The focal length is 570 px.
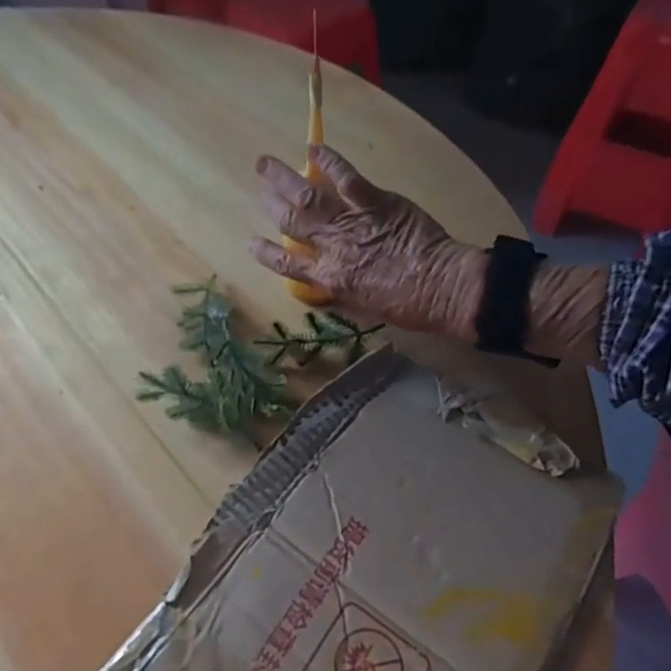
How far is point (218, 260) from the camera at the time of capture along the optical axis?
19.25 inches

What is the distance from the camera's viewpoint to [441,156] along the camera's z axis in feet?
1.924

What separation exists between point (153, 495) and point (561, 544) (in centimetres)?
25.0

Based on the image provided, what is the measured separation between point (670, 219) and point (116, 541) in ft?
4.944

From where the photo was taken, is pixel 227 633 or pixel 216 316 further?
pixel 216 316

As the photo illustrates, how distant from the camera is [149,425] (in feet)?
1.277

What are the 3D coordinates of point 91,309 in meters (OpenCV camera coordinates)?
(-0.195, -0.021, 0.453)

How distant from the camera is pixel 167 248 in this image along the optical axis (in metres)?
0.500

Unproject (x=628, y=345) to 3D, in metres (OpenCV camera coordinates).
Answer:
(0.147, 0.005, 0.284)

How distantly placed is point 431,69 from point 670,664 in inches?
73.71

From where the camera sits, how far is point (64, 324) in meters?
0.443

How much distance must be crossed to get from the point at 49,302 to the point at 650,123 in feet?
4.652

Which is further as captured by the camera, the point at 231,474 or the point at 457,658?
the point at 231,474

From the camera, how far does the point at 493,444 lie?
372 mm

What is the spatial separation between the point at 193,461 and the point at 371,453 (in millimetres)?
117

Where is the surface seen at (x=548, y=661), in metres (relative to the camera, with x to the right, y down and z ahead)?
(0.112, 0.172, 0.299)

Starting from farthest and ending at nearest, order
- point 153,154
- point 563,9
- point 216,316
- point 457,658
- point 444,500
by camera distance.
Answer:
point 563,9
point 153,154
point 216,316
point 444,500
point 457,658

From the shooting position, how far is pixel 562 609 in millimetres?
314

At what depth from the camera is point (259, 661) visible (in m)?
0.295

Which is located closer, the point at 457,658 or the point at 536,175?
the point at 457,658

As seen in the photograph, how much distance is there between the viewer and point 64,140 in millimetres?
592

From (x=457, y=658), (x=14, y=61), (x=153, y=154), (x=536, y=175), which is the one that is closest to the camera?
(x=457, y=658)

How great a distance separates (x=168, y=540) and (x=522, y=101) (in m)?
1.940
